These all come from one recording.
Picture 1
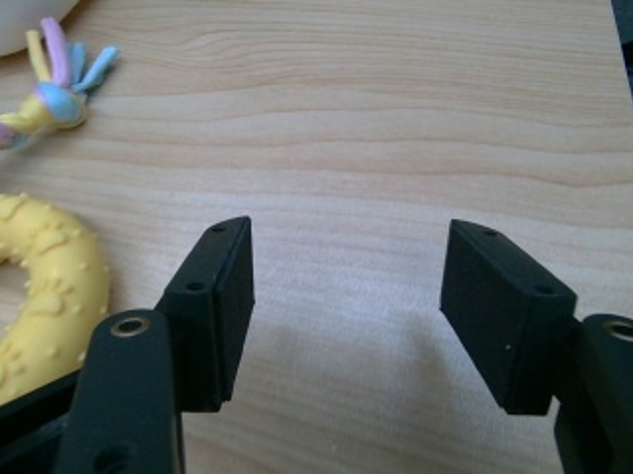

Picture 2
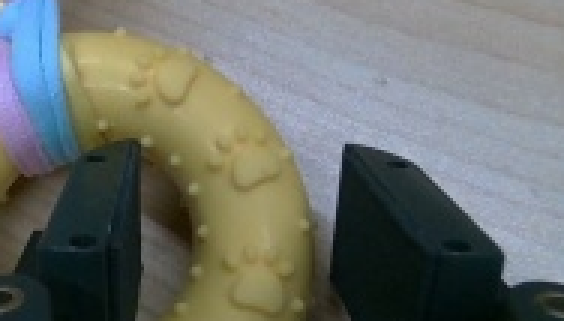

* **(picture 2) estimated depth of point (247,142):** 0.097 meters.
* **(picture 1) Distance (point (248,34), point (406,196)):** 0.106 meters.
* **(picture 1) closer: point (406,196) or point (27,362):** Point (27,362).
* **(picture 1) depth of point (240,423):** 0.107 meters.
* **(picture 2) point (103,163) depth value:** 0.080 meters.
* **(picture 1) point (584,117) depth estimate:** 0.155 meters.
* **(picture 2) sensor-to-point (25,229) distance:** 0.108 meters.
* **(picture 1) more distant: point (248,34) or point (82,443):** Point (248,34).
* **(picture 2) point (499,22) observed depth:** 0.135 meters.
